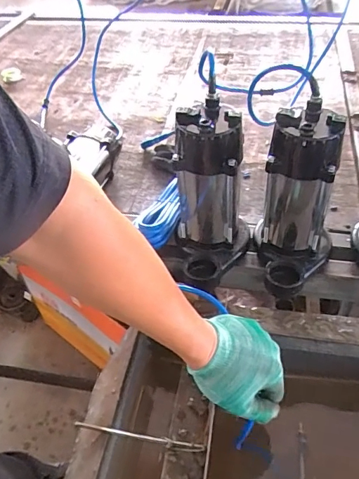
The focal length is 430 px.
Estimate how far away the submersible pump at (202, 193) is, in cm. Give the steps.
Edge pixels: (215, 94), (194, 285)
Real size ~ 28.2 cm
Size in pixels = sqrt((215 - 194)**2 + (285 - 94)**2) = 192 px
Depth = focal length * real size / size in pixels = 430 * 28.2 / 192 = 63.2 cm
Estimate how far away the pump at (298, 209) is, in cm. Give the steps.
Edge pixels: (311, 95), (288, 299)
Real size ~ 28.8 cm
Size in pixels = sqrt((311 - 288)**2 + (299 - 95)**2) = 205 px
Depth = focal length * real size / size in pixels = 430 * 28.8 / 205 = 60.4 cm
